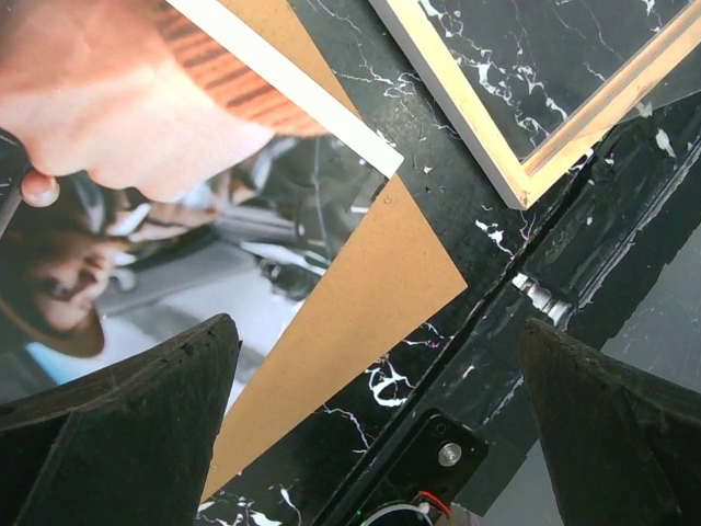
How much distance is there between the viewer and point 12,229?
9.93 inches

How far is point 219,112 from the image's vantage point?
0.265 metres

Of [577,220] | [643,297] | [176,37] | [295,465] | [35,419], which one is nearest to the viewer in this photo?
[35,419]

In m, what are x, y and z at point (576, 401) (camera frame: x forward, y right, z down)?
(0.102, 0.051, 0.031)

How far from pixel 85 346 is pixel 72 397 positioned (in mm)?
214

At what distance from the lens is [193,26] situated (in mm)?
253

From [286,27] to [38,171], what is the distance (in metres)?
0.149

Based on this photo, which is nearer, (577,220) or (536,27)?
(536,27)

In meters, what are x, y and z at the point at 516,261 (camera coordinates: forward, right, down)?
(0.348, 0.125, -0.001)

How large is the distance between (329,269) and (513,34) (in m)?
0.196

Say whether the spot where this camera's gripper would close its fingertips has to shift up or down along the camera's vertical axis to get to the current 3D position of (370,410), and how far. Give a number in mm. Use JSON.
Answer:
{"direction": "down", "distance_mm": 86}

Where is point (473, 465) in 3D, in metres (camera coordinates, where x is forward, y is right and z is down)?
(0.377, 0.101, 0.165)

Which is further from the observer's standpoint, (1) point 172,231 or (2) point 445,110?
(2) point 445,110

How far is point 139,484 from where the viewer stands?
0.307 ft

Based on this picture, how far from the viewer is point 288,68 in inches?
10.61

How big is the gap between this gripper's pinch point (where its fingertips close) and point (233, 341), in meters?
0.045

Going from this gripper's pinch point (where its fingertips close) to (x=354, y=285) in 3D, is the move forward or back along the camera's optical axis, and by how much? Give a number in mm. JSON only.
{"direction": "forward", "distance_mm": 160}

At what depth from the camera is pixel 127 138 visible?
10.10 inches

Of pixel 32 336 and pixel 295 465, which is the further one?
pixel 295 465

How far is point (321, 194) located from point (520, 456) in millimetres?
279

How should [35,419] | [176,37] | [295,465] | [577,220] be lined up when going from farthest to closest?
[577,220], [295,465], [176,37], [35,419]

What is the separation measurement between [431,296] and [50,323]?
22.6 cm

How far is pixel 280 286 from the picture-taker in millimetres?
296

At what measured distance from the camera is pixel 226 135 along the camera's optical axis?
0.269 m

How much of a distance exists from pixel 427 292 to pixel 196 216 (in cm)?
15.6

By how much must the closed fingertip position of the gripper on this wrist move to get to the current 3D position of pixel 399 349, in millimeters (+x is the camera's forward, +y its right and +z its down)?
(183, 26, 41)

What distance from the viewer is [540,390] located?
128mm
